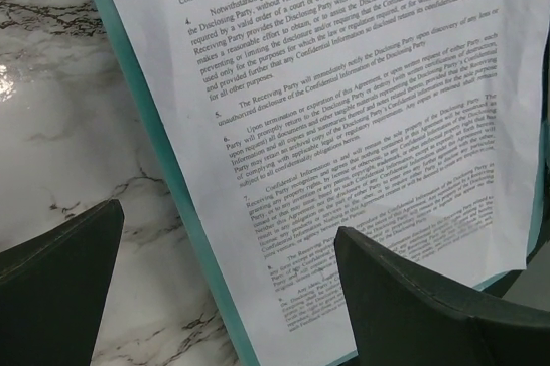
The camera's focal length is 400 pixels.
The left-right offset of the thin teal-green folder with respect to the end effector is 4.4 cm left.
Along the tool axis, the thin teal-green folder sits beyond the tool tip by 7.1 cm.
